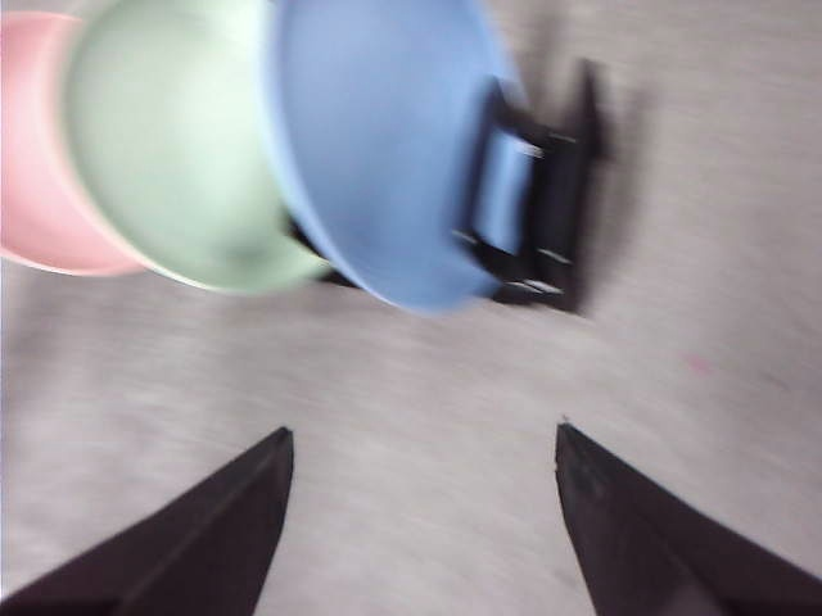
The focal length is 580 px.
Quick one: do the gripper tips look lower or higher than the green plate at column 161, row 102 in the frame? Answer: Lower
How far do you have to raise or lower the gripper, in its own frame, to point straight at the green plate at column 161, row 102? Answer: Up: 2.3 inches
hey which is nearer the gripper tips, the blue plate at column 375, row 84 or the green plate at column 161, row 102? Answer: The blue plate
